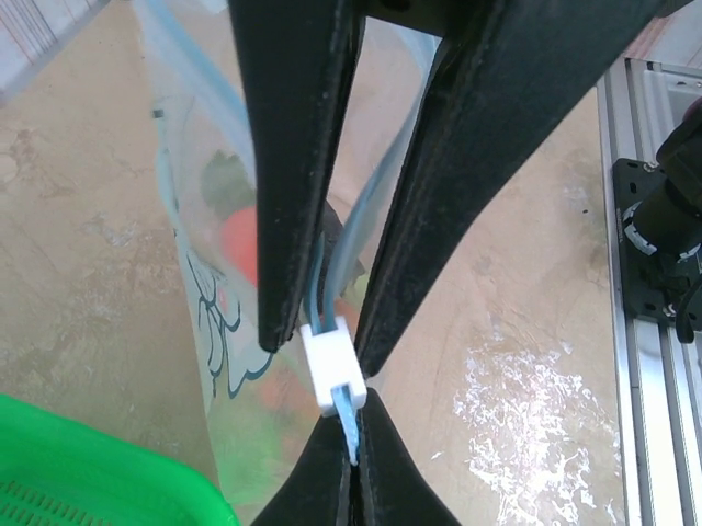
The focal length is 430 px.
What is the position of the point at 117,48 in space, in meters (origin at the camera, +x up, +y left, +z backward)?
(0.286, 0.309, -0.571)

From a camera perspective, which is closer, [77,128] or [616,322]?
[616,322]

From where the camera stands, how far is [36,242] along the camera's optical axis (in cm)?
41.1

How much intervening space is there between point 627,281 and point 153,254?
454 millimetres

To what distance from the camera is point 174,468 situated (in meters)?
0.229

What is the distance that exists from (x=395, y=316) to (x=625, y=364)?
0.386 meters

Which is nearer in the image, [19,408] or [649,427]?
[19,408]

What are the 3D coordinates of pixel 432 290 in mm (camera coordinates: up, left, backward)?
(-29, -80, -399)

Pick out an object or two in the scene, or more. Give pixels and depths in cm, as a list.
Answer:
- white slider (332, 370): 7.4 cm
- zipper (351, 422): 7.1 cm

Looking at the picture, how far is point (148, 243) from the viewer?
414 millimetres

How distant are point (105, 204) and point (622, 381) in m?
0.515

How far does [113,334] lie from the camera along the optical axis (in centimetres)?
36.7

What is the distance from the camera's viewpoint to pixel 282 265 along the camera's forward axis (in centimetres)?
7.2

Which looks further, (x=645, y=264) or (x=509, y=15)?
(x=645, y=264)

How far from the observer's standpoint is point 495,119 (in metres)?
0.052

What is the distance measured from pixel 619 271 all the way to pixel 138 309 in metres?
0.456

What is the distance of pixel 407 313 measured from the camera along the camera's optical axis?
72mm

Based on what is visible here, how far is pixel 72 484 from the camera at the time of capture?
11.99 inches
